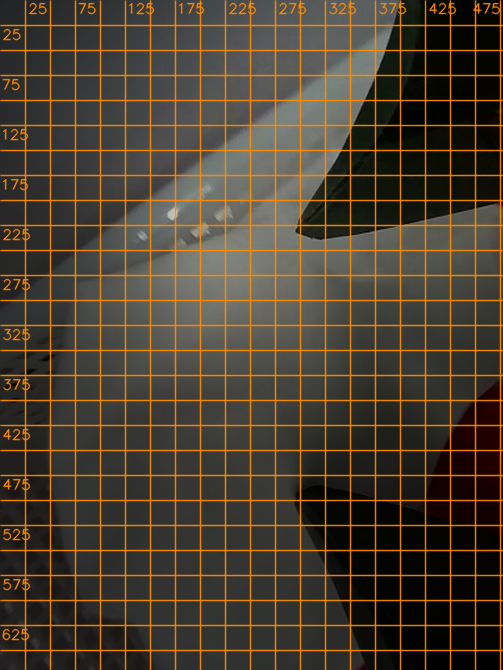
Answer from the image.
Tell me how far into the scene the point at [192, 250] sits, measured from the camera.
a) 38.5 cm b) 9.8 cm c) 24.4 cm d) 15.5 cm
d)
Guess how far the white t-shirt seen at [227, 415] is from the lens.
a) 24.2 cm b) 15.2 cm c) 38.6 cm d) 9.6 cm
b)
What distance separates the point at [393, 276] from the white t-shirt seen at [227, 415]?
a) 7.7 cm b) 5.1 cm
a)
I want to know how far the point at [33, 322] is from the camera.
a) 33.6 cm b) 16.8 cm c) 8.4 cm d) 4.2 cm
b)
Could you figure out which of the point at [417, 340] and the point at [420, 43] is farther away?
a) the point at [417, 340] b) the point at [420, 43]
a)
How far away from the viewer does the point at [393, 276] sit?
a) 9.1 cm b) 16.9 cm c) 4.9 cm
b)
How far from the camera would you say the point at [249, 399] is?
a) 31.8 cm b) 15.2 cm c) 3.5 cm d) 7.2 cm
b)
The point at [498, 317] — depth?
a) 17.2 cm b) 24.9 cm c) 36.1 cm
a)
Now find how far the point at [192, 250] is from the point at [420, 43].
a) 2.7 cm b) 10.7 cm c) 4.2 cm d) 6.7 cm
b)
